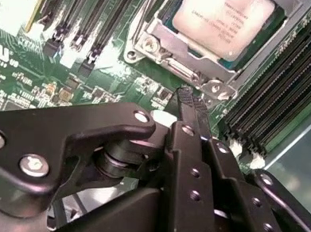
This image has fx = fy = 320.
Prompt: For this image, determine the depth of pixel 212,21. In centimetres, please. Digits only.
Response: 16.9

Prompt: For this image, determine the depth of the metal-framed motherboard socket @ 155,37. In centimetres, please. Digits only.
Response: 17.5

Prompt: For this image, determine the depth of the cpu @ 230,12. In centimetres, please. Digits only.
Response: 16.7

